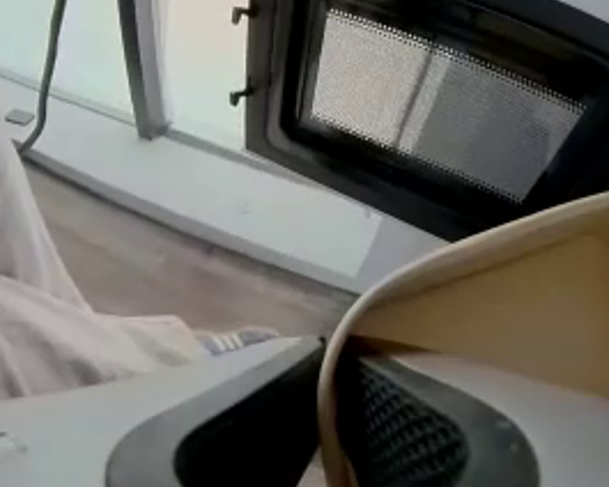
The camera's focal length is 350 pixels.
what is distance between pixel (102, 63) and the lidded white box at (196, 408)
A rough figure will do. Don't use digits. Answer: Can't see any lidded white box
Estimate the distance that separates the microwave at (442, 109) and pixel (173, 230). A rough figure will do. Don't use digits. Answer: One hundred four centimetres
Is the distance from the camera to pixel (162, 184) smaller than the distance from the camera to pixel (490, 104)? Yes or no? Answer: No
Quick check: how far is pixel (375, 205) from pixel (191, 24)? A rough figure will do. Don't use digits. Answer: One hundred one centimetres
